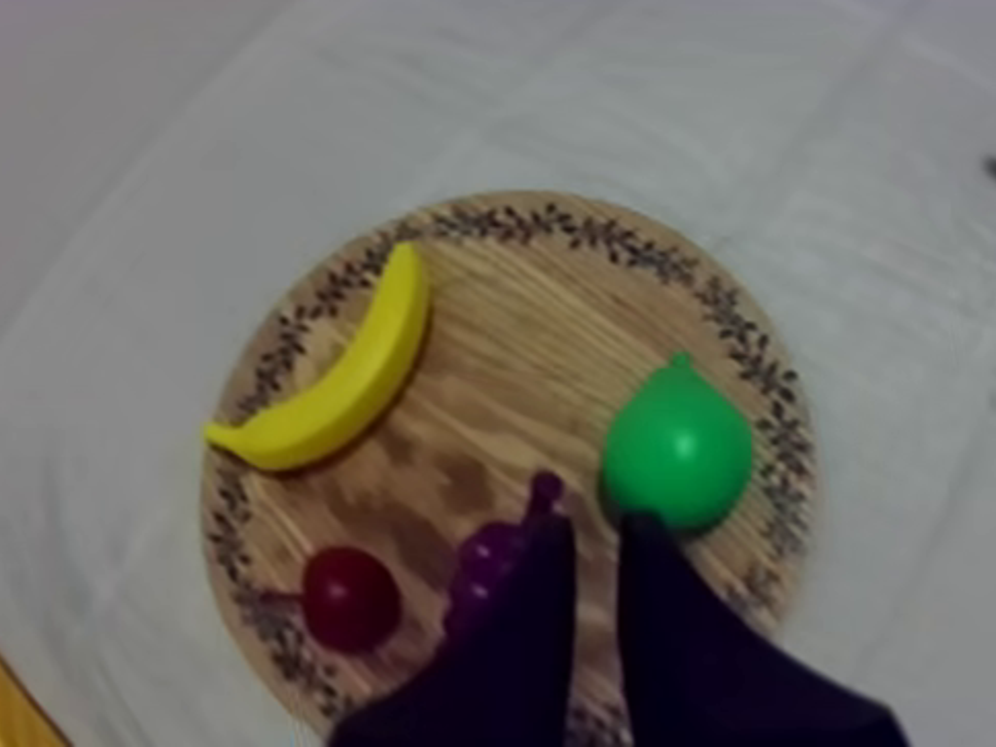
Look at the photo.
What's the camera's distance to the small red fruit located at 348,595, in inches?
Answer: 13.6 inches
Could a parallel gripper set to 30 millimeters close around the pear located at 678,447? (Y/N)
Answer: N
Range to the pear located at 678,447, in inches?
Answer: 13.5 inches
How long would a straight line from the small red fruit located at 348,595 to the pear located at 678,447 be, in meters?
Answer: 0.165 meters
